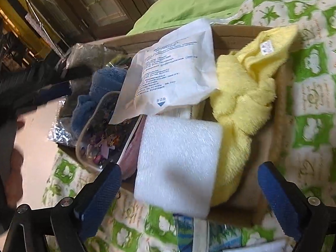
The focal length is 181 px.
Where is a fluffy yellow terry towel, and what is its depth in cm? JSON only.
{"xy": [242, 94], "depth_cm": 11.9}
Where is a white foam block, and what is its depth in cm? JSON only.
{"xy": [178, 164], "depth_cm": 11.3}
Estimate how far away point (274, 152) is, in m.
0.129
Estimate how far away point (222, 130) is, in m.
0.111
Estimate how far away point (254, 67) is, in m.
0.121
